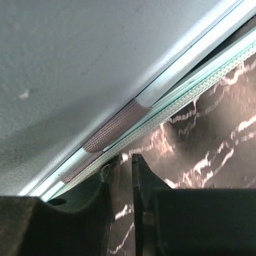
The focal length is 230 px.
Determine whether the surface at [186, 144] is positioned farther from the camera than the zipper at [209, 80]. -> Yes
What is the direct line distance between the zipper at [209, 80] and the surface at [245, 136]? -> Close to 0.107 m.
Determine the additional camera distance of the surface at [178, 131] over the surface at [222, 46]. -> 0.104 m farther.
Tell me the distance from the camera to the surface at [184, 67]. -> 0.119 m, roughly.
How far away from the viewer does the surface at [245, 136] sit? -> The surface at [245, 136] sits about 0.204 m away.
